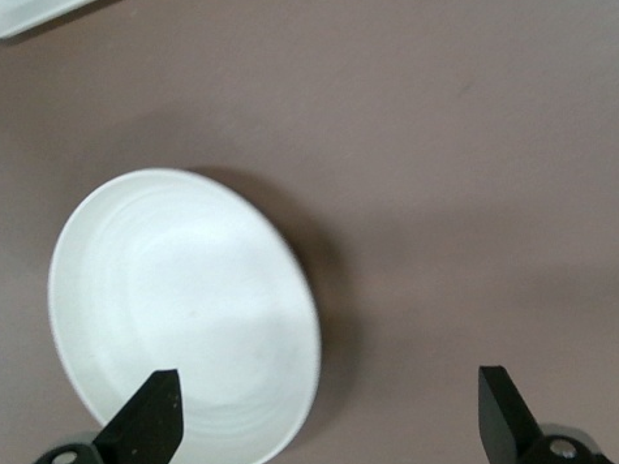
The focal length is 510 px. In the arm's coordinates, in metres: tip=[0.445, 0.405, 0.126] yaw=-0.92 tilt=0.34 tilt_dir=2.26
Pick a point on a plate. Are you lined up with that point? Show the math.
Plate: pixel (173, 275)
Where the gripper would land: (416, 273)
Error right in the picture: about -0.158 m
Error up in the picture: about -0.013 m
Picture right, in the arm's axes = (cos(yaw), sin(yaw)) = (cos(-0.92), sin(-0.92)) = (0.606, -0.796)
Picture up, in the arm's axes = (-sin(yaw), cos(yaw)) = (0.796, 0.606)
Move = error right * picture right + error up * picture up = -0.158 * (0.606, -0.796) + (-0.013) * (0.796, 0.606) = (-0.106, 0.118) m
Goal = tip + move = (0.445, 0.405) + (-0.106, 0.118) = (0.339, 0.523) m
Length of the move = sqrt((-0.106)^2 + 0.118^2) = 0.159 m
Lined up (within 0.02 m)? 0.159 >= 0.02, so no
